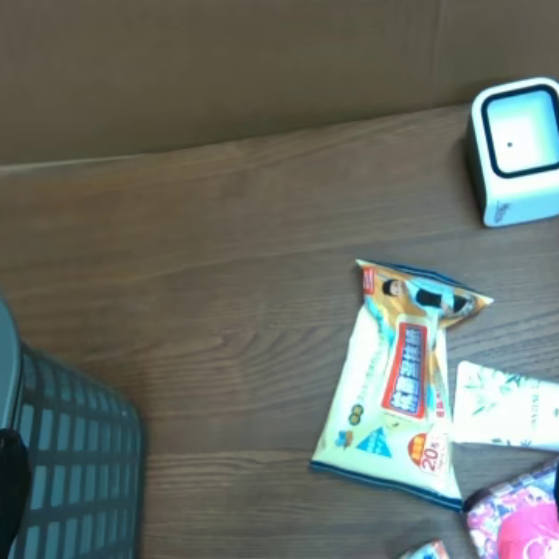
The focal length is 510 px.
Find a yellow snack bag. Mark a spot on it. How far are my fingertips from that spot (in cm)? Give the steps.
Where the fingertips would meet: at (278, 459), depth ≈ 9.5 cm
Yellow snack bag: at (382, 444), depth ≈ 45.9 cm
Ahead = object depth − fingertip depth = 45.9 − 9.5 = 36.4 cm
Right of the fingertips ≈ 9.2 cm
Down from the fingertips ≈ 11.6 cm
Straight-line distance = √(ahead² + right² + down²) = √(36.4² + 9.2² + 11.6²) = 39.3 cm
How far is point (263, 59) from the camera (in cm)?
54.3
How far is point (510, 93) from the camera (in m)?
0.49
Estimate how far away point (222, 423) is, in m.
0.53
